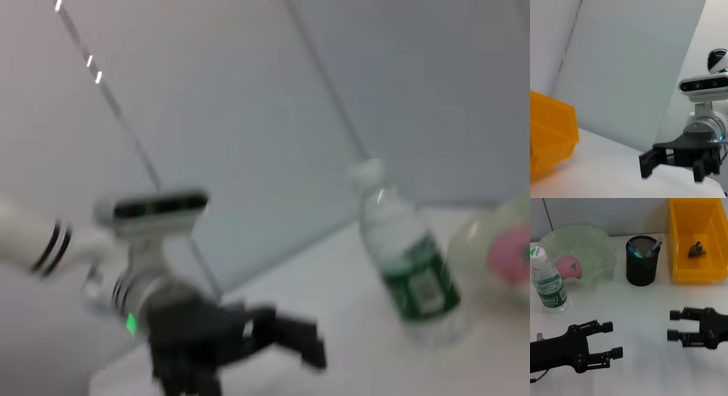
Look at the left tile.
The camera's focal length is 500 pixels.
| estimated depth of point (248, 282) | 34.3 inches |
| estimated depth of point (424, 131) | 29.4 inches |
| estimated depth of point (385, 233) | 16.8 inches |
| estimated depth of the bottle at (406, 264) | 16.7 inches |
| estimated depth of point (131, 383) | 26.7 inches |
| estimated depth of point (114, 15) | 31.6 inches |
